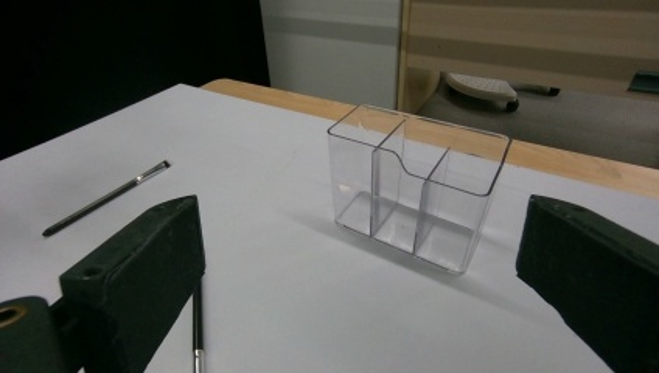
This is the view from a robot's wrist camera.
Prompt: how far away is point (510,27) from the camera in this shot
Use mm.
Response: 1182

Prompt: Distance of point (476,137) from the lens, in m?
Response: 0.26

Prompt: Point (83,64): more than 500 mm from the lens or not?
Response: yes

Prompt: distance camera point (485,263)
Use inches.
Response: 11

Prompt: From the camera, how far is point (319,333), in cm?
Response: 24

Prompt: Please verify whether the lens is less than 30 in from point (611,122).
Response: no

